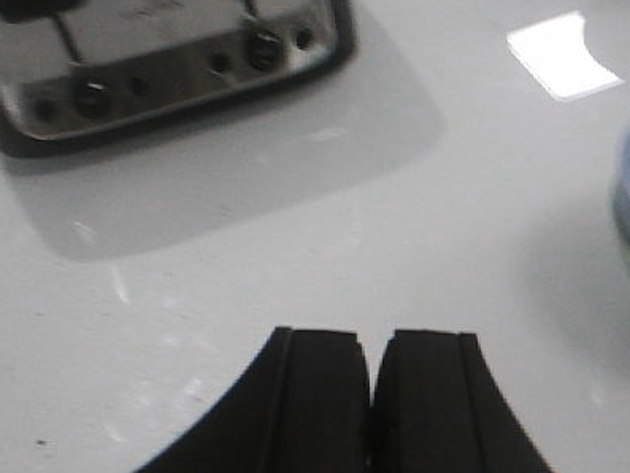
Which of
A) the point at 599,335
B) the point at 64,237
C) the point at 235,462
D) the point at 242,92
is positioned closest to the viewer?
the point at 235,462

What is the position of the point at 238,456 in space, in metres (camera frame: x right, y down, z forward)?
(-0.008, 0.023, 0.084)

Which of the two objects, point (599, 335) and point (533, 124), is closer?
point (599, 335)

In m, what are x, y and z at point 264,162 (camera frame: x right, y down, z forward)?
(-0.034, -0.049, 0.522)

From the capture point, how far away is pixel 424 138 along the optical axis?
1.696 ft

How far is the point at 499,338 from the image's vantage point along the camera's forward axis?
1.316 ft

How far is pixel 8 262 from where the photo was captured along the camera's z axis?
49.3 centimetres

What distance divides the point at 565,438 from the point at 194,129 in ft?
1.082

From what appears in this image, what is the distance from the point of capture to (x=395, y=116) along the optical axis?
21.17 inches

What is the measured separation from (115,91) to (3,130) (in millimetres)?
75

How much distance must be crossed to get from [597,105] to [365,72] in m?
0.169

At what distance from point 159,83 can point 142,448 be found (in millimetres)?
242

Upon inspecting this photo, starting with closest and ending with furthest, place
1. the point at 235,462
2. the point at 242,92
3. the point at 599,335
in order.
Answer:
1. the point at 235,462
2. the point at 599,335
3. the point at 242,92

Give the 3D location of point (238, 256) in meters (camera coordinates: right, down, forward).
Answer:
(-0.045, 0.012, 0.468)

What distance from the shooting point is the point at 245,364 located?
414mm

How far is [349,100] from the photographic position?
1.827ft

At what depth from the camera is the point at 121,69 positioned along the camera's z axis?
51.1 cm

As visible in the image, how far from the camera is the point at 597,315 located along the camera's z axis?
402 mm

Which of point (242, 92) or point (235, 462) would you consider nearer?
point (235, 462)

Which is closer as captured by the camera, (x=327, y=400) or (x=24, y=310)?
(x=327, y=400)

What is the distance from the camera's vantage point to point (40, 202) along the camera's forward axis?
20.73 inches

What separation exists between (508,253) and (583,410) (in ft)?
0.342

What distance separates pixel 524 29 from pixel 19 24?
35.6 centimetres
